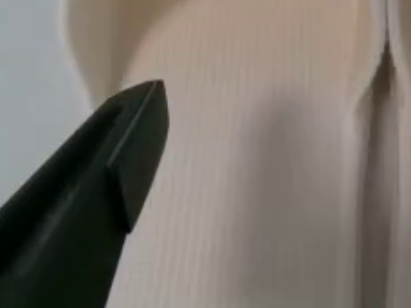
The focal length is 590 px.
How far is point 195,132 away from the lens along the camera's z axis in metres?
0.185

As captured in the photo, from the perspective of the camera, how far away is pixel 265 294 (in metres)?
0.156

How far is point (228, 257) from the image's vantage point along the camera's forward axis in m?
0.164

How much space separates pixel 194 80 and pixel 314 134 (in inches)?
1.74

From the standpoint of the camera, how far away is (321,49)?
0.610ft

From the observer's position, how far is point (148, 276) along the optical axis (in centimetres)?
16.9

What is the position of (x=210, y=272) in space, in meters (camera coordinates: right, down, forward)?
(0.002, 0.032, 0.164)

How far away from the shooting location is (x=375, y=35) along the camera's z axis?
0.573ft

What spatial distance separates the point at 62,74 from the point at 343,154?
10.1cm

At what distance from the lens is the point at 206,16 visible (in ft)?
0.669

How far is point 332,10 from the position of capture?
0.192 m

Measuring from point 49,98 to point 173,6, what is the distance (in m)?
0.050

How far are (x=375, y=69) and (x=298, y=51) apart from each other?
27 mm

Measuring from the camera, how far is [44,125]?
8.05 inches

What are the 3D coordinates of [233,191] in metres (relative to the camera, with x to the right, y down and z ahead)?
(0.009, 0.011, 0.172)

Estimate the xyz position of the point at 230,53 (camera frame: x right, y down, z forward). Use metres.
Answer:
(0.008, -0.033, 0.194)

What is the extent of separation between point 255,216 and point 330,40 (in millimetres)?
63
